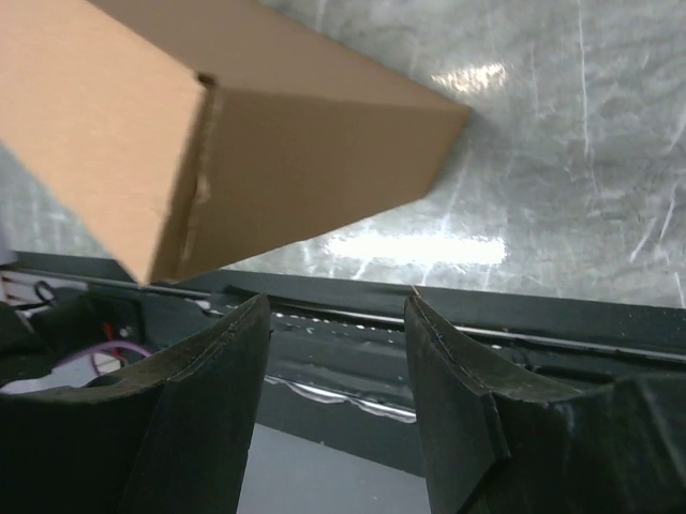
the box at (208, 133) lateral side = left
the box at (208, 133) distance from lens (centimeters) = 10
